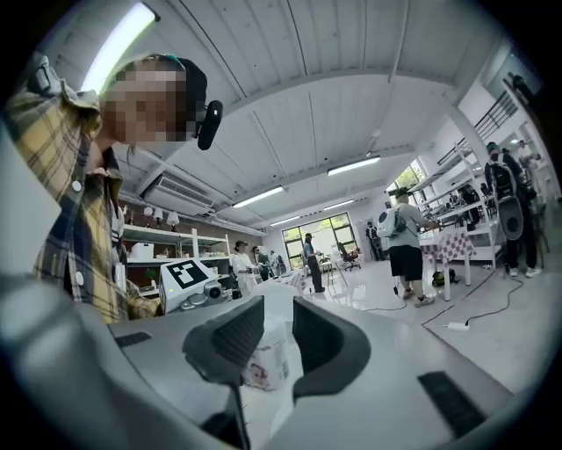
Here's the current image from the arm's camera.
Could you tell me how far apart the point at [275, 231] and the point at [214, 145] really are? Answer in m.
3.732 metres

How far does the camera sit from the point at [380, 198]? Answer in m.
4.426 metres

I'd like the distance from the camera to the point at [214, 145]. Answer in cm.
160.7 centimetres

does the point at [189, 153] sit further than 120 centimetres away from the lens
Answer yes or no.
yes

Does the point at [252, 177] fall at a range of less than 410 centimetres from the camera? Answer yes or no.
yes

